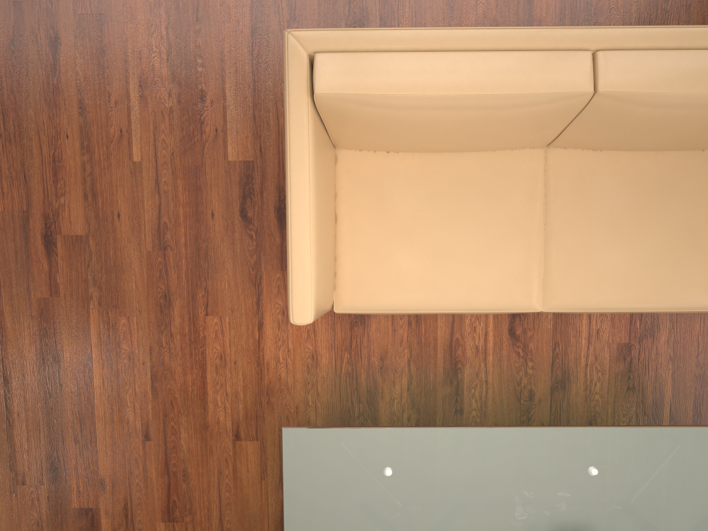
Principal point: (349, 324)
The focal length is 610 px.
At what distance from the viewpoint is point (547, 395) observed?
2670 millimetres

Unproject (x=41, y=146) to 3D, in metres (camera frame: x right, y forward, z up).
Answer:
(-1.29, 2.56, 0.75)

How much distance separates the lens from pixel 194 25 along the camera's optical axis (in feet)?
8.22

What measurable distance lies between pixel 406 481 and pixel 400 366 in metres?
0.64

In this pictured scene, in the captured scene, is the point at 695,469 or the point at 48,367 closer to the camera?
the point at 695,469

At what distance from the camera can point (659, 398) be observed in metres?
2.67

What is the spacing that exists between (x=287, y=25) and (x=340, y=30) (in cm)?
88

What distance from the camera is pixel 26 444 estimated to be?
8.89 ft

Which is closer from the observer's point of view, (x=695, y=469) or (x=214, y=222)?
(x=695, y=469)

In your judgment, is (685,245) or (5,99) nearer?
(685,245)

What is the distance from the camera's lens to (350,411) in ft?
8.81

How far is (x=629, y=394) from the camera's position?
8.75ft

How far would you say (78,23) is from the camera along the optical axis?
8.23ft

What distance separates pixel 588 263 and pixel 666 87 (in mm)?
650

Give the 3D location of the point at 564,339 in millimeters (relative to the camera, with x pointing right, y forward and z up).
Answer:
(931, 2643, -62)

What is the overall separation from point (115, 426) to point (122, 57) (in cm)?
157

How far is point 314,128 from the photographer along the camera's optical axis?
71.0 inches

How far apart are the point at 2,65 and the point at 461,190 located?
1.96 meters

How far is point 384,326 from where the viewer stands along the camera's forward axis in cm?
264

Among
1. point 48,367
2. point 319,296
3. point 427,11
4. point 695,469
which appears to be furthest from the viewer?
point 48,367

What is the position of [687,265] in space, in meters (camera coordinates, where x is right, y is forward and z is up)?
(1.21, 2.18, 0.21)

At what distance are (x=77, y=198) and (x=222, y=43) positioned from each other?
2.93 ft

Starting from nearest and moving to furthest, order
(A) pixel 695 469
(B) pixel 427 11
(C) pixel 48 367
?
(A) pixel 695 469, (B) pixel 427 11, (C) pixel 48 367
